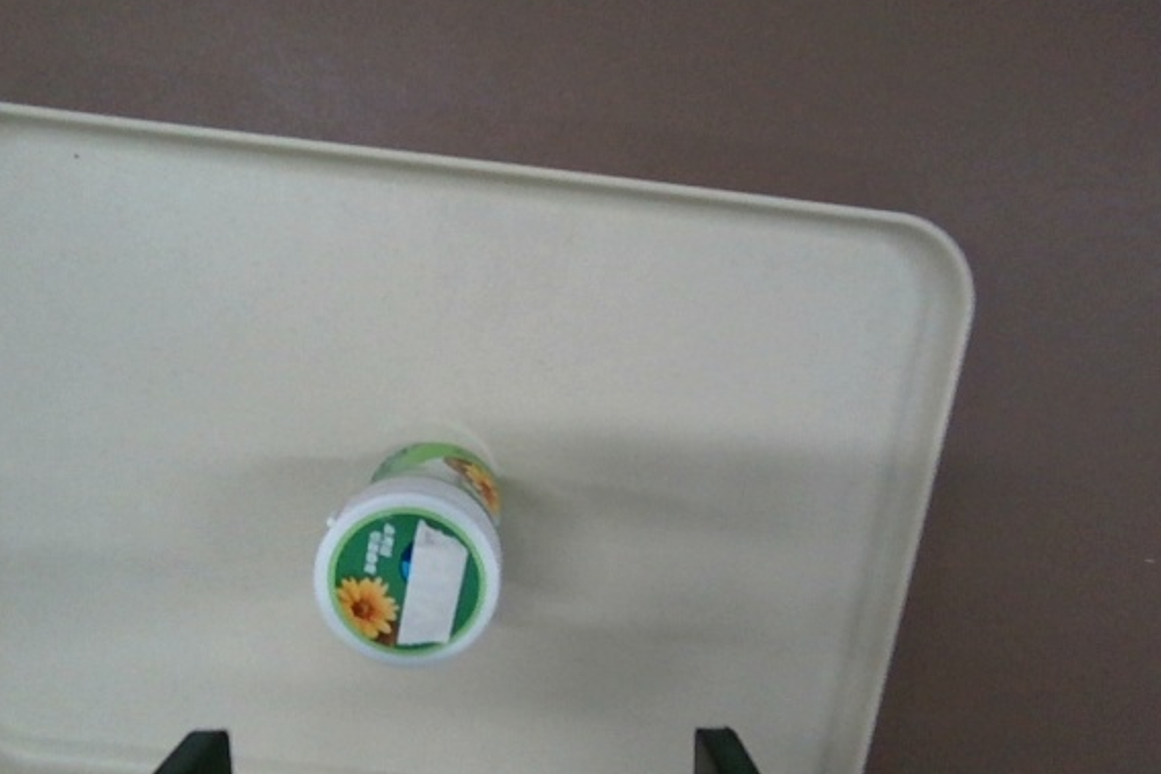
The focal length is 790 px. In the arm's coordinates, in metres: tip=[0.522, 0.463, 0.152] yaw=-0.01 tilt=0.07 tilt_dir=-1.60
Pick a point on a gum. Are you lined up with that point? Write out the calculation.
Gum: pixel (411, 578)
Spot straight below the gripper: (483, 598)
Gap right in the image: about -0.020 m
Gap up in the image: about 0.006 m
Image right, in the arm's axes = (cos(yaw), sin(yaw)) = (cos(-0.01), sin(-0.01)) = (1.000, -0.010)
Image up, in the arm's axes = (-sin(yaw), cos(yaw)) = (0.010, 1.000)
Move = gap right * image right + gap up * image up = -0.020 * (1.000, -0.010) + 0.006 * (0.010, 1.000) = (-0.020, 0.006) m
Target = tip + move = (0.522, 0.463) + (-0.020, 0.006) = (0.502, 0.469) m
Distance to move = sqrt((-0.020)^2 + 0.006^2) = 0.021 m
Lined up (within 0.02 m)? 0.021 >= 0.02, so no
